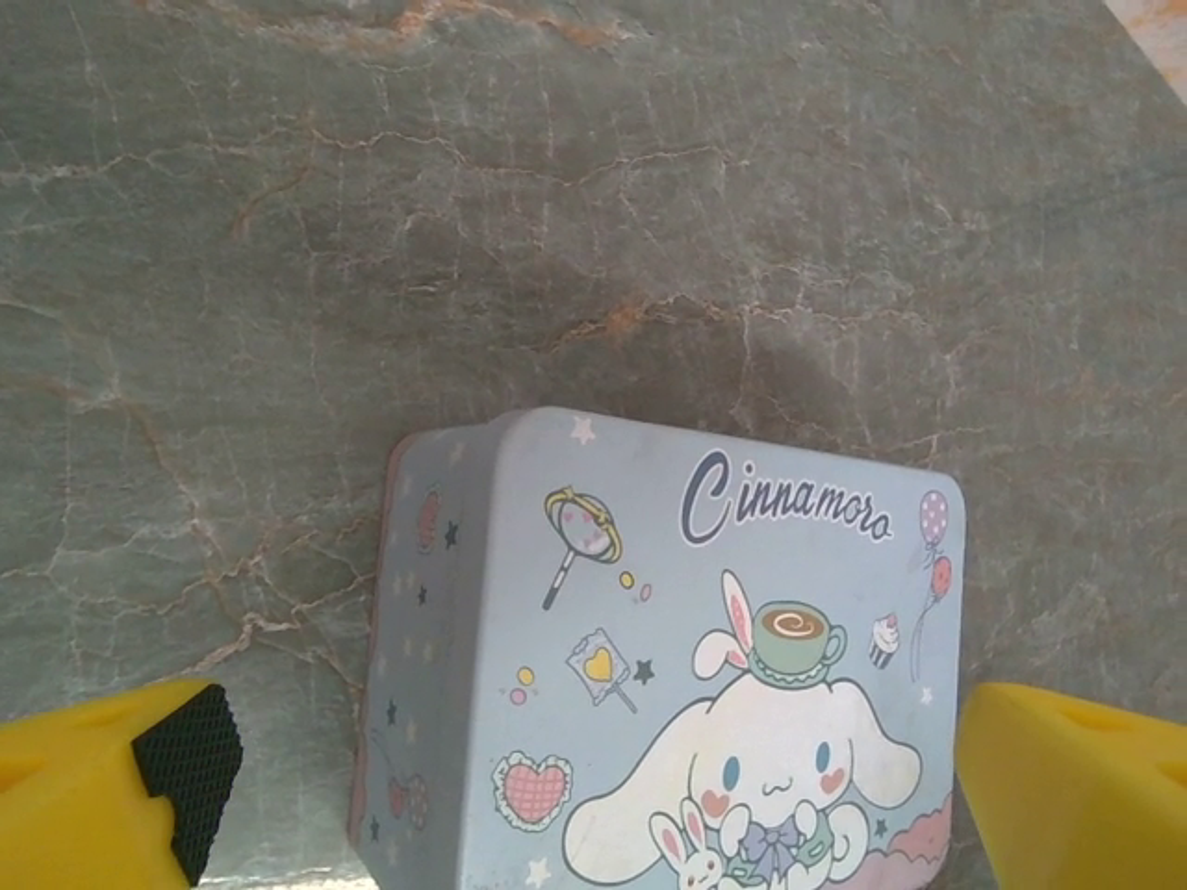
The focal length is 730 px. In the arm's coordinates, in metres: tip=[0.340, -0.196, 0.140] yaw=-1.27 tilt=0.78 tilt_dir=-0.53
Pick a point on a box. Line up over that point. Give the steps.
Box: at (687, 668)
Spot straight below the gripper: (319, 594)
Offset right in the image ≈ 0.064 m
Offset up in the image ≈ -0.014 m
Image right, in the arm's axes = (cos(yaw), sin(yaw)) = (cos(-1.27), sin(-1.27)) = (0.296, -0.955)
Image up, in the arm's axes = (-sin(yaw), cos(yaw)) = (0.955, 0.296)
Move = offset right × image right + offset up × image up = 0.064 × (0.296, -0.955) + (-0.014) × (0.955, 0.296) = (0.006, -0.065) m
New position = tip + move = (0.340, -0.196) + (0.006, -0.065) = (0.346, -0.261) m
Distance to move = √(0.006² + (-0.065)²) = 0.065 m
Already lined up (within 0.02 m)? 0.065 ≥ 0.02, so no
